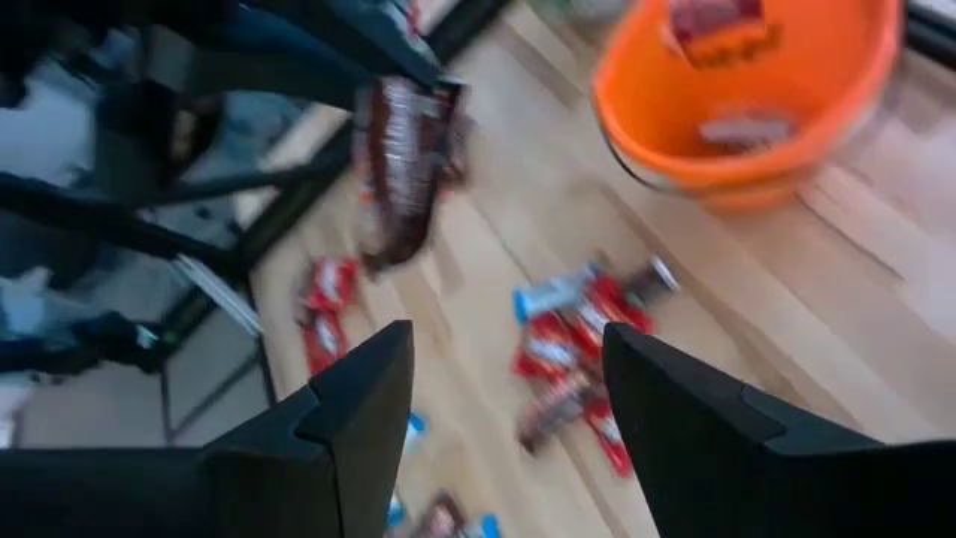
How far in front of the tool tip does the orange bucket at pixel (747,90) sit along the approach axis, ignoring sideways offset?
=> 33.4cm.
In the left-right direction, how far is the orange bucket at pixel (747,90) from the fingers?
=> Right 21.6cm.
